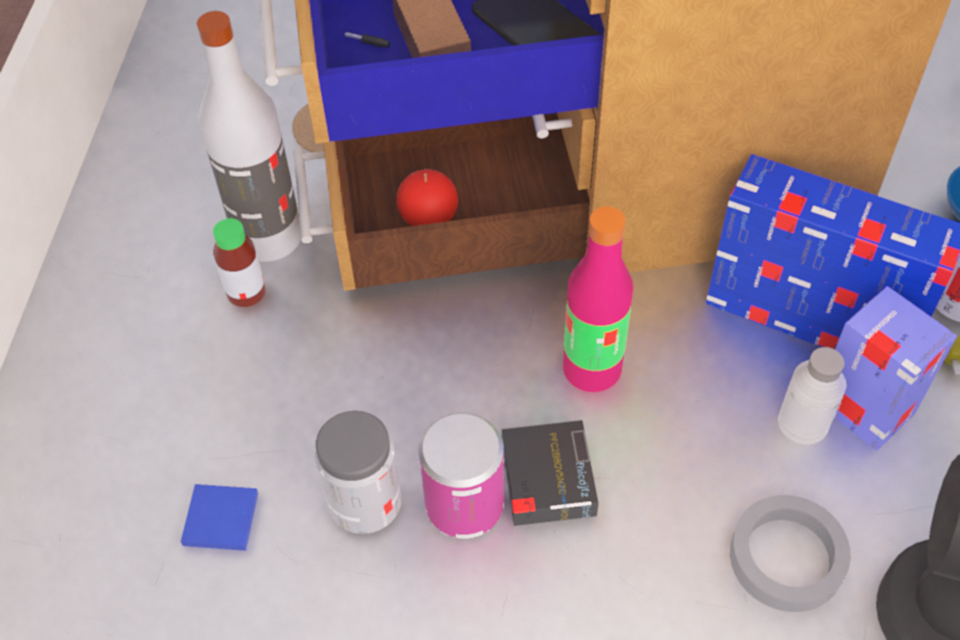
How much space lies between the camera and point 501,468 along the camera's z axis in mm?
1050

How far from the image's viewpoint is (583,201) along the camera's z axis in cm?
132.7

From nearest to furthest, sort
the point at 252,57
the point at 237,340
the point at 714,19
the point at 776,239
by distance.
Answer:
the point at 714,19 < the point at 776,239 < the point at 237,340 < the point at 252,57

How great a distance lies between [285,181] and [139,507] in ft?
1.171

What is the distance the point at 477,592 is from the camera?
108.1cm

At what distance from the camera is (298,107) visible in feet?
4.729

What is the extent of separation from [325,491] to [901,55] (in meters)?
0.650

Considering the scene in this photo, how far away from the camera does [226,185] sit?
1213 millimetres

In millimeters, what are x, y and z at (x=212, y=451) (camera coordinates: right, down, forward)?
(-260, 128, 1170)

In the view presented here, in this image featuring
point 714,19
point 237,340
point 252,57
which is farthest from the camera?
point 252,57

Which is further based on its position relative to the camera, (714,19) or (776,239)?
(776,239)

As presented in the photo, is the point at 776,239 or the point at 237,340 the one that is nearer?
the point at 776,239

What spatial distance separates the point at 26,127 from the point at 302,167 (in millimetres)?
286

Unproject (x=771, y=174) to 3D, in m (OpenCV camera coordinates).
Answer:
(0.275, -0.137, 1.134)

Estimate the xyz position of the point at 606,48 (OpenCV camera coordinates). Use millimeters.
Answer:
(108, -231, 1022)

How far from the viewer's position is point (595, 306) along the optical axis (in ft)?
3.564

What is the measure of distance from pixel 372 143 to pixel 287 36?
0.823 ft

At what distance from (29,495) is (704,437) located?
2.134 ft

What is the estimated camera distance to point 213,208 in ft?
4.434

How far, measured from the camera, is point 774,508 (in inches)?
43.19

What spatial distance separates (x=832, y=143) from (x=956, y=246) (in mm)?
162

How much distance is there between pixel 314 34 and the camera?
105.3 centimetres
